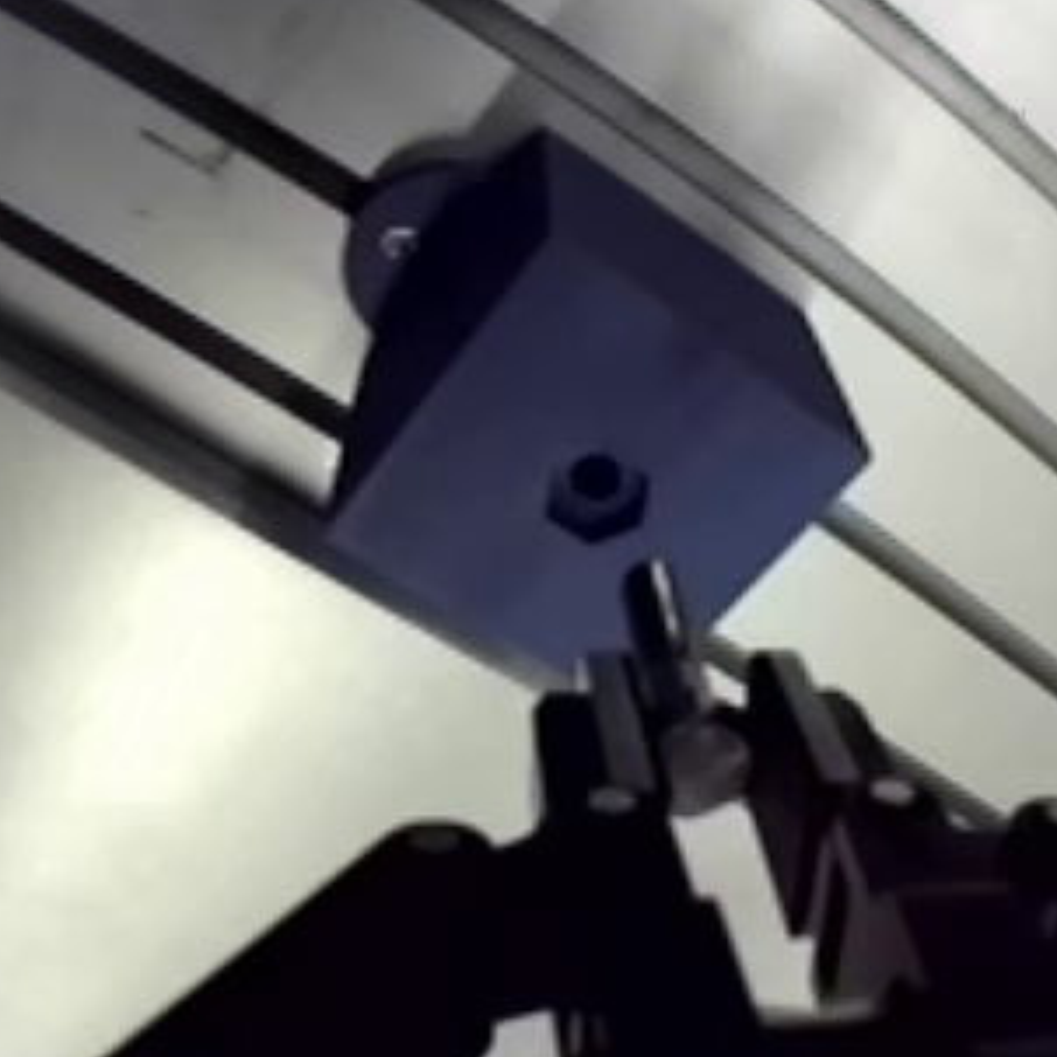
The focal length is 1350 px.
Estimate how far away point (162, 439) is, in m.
0.321
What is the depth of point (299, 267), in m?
0.297
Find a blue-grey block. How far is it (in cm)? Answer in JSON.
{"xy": [589, 348], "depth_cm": 22.9}
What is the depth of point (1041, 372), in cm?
30.3
